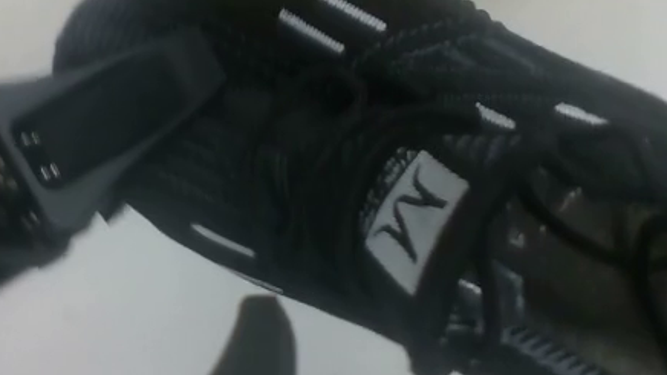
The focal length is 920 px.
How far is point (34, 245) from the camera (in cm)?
30.3
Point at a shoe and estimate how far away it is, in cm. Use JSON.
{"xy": [398, 164], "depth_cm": 21.5}
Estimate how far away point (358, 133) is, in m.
0.246
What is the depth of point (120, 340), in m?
0.618
